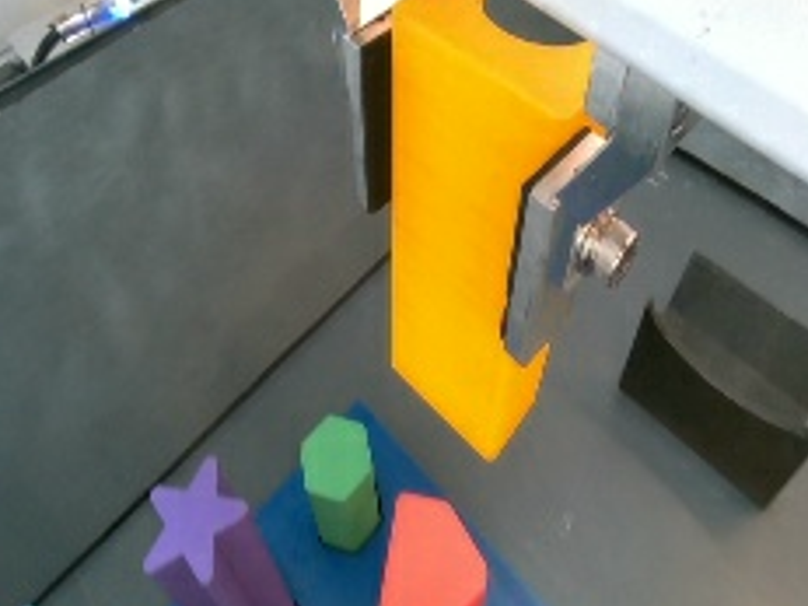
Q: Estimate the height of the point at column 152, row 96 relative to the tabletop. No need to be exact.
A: 13 cm
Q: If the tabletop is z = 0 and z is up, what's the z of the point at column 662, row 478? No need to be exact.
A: 0 cm
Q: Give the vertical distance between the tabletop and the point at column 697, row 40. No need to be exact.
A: 33 cm
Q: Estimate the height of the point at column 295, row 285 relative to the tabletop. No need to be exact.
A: 3 cm
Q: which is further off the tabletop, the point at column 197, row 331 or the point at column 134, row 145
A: The point at column 134, row 145
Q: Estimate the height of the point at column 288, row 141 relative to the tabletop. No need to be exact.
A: 8 cm
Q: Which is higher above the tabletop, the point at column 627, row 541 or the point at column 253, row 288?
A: The point at column 253, row 288
